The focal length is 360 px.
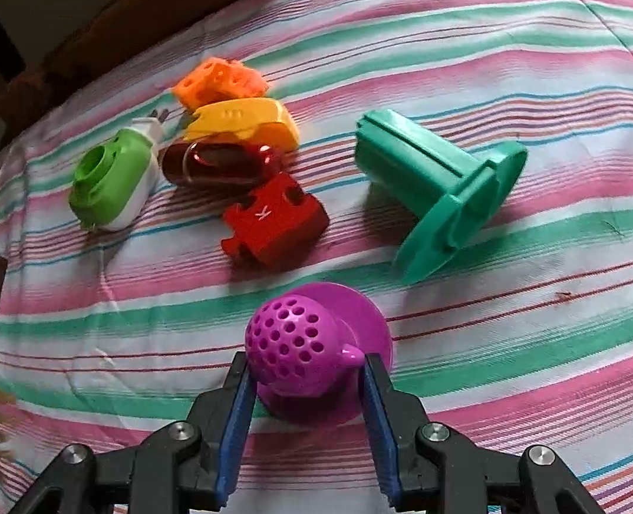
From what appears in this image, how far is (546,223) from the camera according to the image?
0.438 ft

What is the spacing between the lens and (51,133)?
1.036 feet

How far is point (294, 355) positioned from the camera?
0.322 feet

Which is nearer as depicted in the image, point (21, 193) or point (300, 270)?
point (300, 270)

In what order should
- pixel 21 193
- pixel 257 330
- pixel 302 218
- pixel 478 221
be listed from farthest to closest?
pixel 21 193 → pixel 302 218 → pixel 478 221 → pixel 257 330

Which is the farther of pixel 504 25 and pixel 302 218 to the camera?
pixel 504 25

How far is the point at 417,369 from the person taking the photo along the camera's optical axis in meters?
0.13

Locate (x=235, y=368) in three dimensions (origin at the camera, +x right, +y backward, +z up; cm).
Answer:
(-2.5, -10.7, -3.5)

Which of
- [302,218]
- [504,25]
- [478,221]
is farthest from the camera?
[504,25]

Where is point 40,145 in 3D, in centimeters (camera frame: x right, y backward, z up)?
(-31.5, -31.5, 13.1)

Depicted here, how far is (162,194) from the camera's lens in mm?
210

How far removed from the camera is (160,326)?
16.9 centimetres

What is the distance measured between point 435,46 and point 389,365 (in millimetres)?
194

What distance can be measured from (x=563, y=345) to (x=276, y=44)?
264 millimetres

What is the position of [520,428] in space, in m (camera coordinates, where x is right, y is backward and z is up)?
(0.074, -0.105, -0.061)

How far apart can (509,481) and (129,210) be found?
0.22 meters

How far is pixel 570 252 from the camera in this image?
0.12m

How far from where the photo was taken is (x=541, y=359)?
113 millimetres

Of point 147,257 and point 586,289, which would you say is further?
point 147,257

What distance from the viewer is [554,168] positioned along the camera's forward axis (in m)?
0.14

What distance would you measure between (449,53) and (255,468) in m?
0.24

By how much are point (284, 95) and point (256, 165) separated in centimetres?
7.3

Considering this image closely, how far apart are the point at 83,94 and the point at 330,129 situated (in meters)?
0.34
